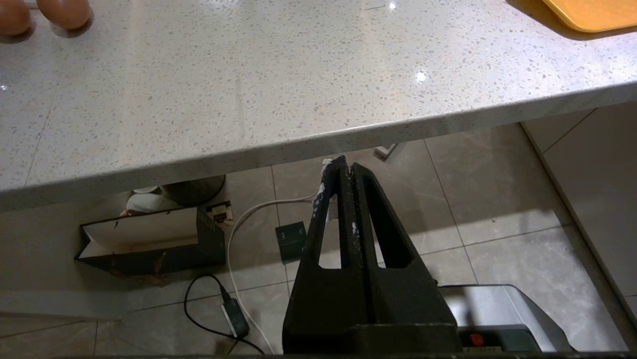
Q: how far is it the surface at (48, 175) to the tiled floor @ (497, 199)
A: 1.215 metres.
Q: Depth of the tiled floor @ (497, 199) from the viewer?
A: 1.129 metres.
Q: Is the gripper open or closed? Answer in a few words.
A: Closed, or nearly so
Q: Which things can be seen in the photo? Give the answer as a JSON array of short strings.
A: ["black gripper", "speckled white countertop", "brown eggs", "orange tray or board", "dark open box or bag", "white cable", "black cable", "small dark green item", "tiled floor"]
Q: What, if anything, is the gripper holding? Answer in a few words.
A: Nothing
